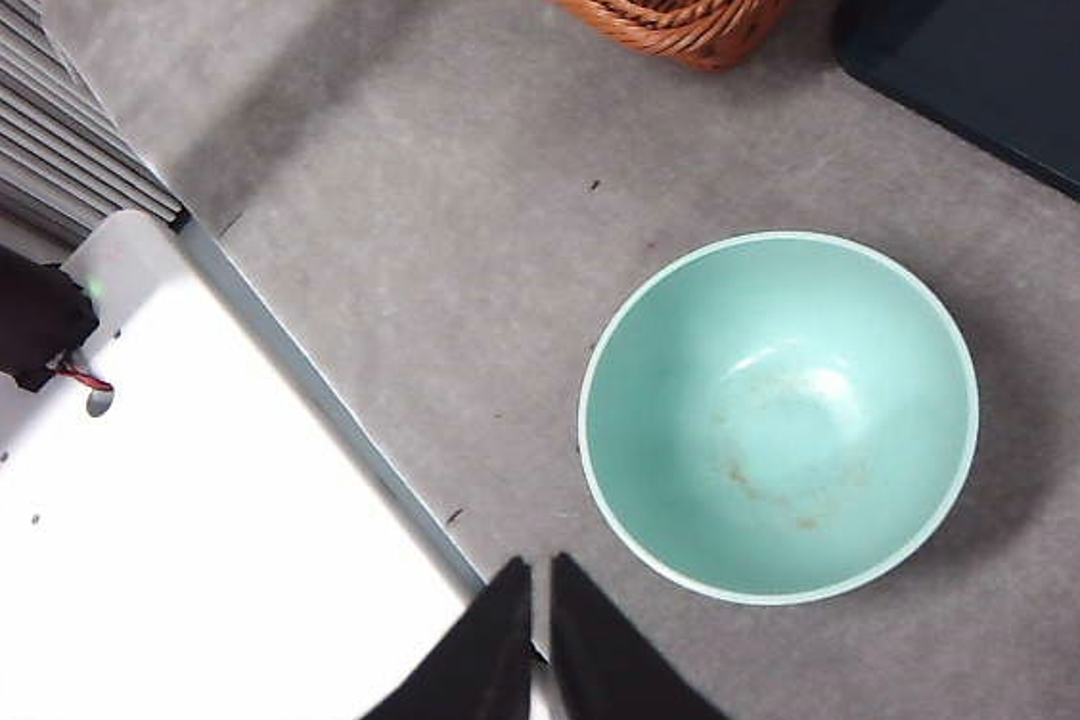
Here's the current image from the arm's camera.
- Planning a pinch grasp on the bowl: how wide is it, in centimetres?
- Around 12.0 centimetres.
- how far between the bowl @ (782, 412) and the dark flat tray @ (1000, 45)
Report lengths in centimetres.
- Around 16.3 centimetres.
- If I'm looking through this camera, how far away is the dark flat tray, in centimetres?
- Around 32.8 centimetres.
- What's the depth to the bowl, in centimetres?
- Around 31.8 centimetres.
